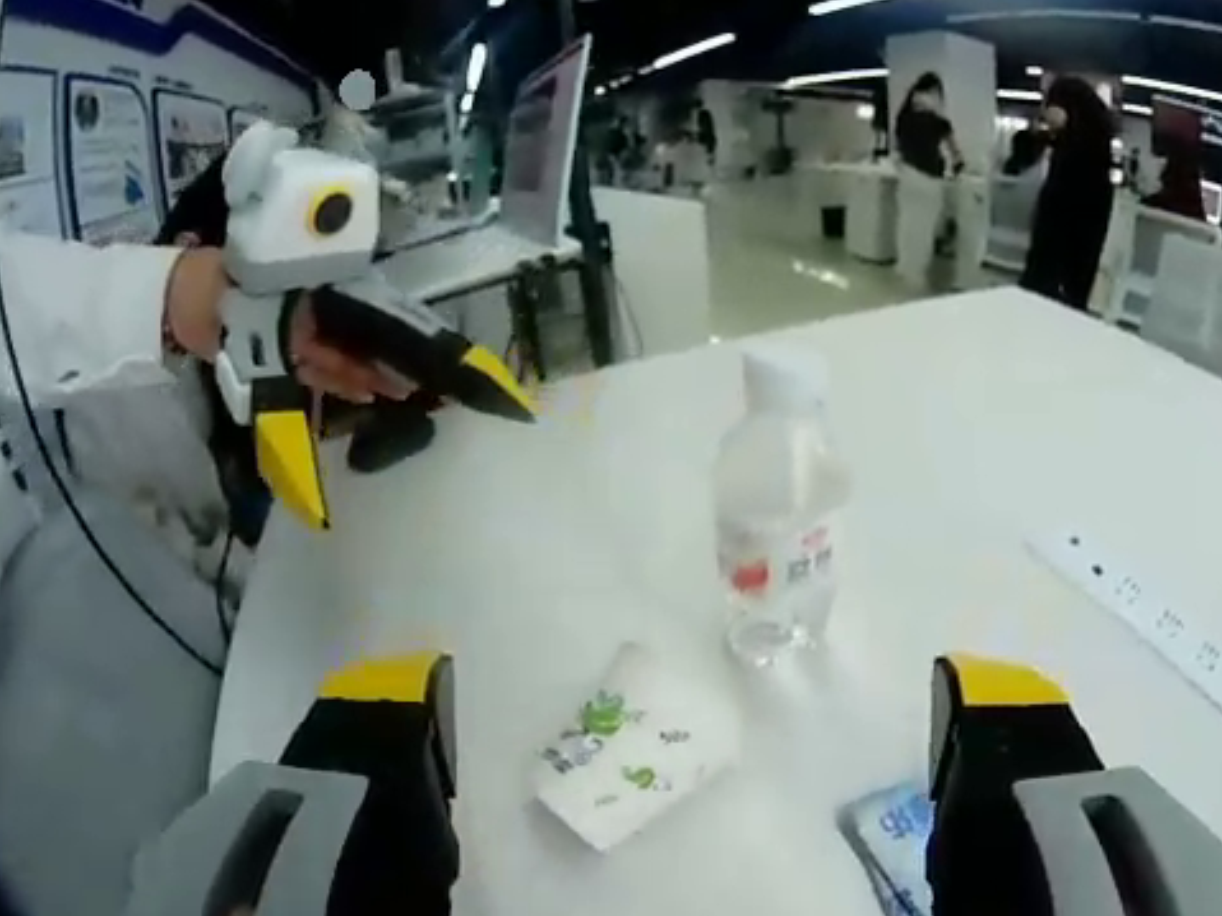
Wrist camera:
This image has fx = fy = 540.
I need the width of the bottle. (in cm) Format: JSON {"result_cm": 5.2}
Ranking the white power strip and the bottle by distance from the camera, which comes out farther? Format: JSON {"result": "white power strip"}
